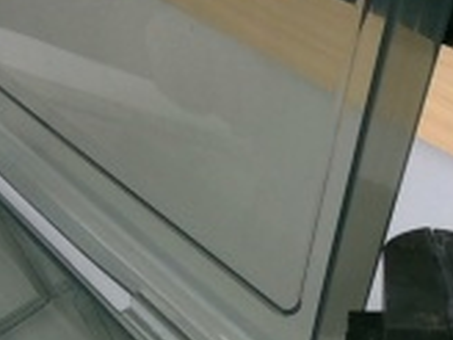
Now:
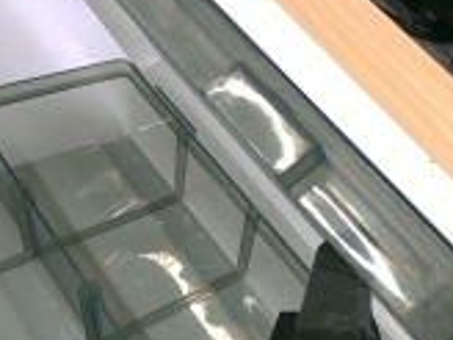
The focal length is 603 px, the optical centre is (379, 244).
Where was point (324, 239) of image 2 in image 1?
moved
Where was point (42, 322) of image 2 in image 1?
out of view
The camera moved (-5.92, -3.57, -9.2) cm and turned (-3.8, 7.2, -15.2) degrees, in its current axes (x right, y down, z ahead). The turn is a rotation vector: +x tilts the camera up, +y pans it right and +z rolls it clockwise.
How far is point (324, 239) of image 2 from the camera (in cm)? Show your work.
Match in image 1: it moved, so can't triangulate
Depth ≈ 10.3 cm
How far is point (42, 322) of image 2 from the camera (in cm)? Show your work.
Match in image 1: out of view, so can't triangulate
Depth ≈ 21.7 cm
